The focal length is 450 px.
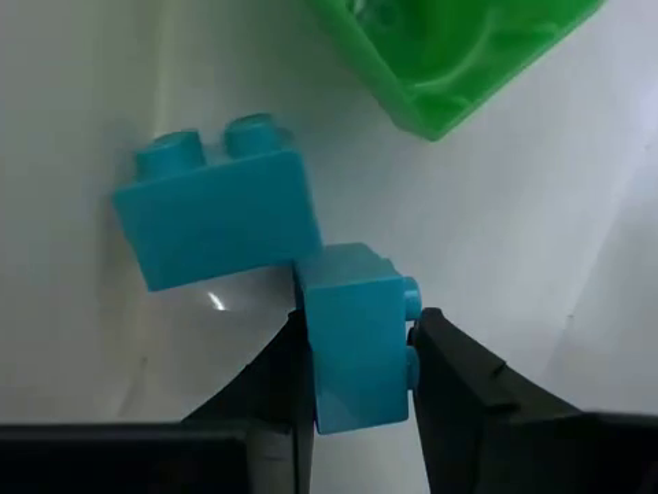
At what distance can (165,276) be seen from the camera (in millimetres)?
82

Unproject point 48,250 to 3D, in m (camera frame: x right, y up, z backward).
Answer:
(-0.070, -0.001, -0.108)

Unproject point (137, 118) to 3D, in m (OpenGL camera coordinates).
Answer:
(-0.044, 0.029, -0.100)

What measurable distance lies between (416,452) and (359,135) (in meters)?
0.108

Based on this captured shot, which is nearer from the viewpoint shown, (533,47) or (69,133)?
(533,47)

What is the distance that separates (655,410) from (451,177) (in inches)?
4.97

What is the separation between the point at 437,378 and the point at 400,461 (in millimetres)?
89

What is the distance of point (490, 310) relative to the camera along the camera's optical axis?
12.9 cm

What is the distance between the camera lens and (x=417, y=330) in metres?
0.092

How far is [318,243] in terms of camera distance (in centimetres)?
8.6

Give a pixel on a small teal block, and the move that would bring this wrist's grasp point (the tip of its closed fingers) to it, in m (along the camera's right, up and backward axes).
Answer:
(352, 336), offset (-0.002, 0.003, 0.025)

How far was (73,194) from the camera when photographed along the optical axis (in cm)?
10.4

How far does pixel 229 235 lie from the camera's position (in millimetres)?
81

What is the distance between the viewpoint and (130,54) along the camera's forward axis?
9.5 centimetres

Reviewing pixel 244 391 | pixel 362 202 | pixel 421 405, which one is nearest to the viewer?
pixel 244 391

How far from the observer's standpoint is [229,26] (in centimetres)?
9.5

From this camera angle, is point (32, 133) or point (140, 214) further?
point (32, 133)
